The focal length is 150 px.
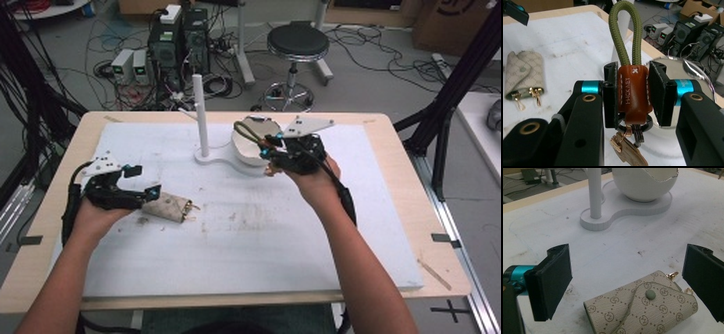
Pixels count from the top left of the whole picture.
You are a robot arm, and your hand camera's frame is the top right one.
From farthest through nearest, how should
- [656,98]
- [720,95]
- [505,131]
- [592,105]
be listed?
[720,95], [505,131], [656,98], [592,105]

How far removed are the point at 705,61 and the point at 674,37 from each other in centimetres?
49.5

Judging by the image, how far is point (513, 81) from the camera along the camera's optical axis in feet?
0.896

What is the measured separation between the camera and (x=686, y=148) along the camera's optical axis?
6.9 cm

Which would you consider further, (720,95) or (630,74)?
(720,95)

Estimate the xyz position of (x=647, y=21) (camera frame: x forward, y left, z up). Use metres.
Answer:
(2.052, -0.466, 0.848)

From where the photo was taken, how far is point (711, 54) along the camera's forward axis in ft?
5.387

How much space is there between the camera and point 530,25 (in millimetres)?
450

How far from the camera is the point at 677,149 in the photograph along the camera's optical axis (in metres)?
0.243

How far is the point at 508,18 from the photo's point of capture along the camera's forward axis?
46.0 centimetres

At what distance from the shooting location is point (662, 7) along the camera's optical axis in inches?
98.09

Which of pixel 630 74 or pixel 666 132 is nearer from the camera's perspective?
pixel 630 74

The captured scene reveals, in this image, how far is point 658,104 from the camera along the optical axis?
0.299 ft

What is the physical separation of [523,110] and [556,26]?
0.295 m

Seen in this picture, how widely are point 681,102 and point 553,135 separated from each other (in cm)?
6.6

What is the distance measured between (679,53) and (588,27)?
127.4 centimetres

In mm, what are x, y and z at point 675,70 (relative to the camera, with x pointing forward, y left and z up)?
(253, -108, 22)

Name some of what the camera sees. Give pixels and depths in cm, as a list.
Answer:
- keychain [629, 91]: 10.6 cm
